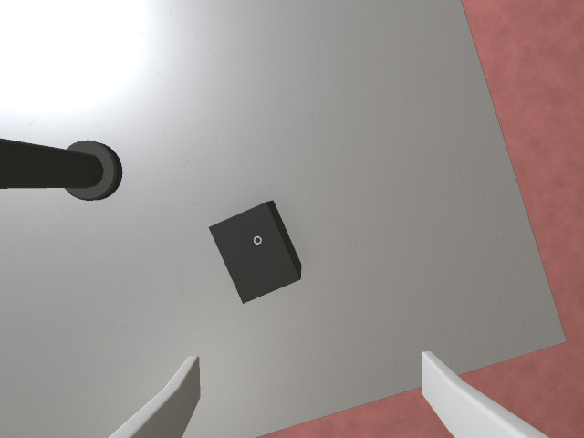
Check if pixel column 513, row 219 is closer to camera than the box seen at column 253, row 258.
No
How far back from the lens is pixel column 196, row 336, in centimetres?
58.0 cm.
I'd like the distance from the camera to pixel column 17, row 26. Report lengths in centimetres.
Estimated at 55.5 cm.
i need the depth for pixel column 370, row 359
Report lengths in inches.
Somewhere near 22.5 in.
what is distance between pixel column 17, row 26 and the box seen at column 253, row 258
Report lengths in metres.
About 0.507 m apart.
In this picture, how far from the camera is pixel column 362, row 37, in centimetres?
Maybe 53.8 cm.
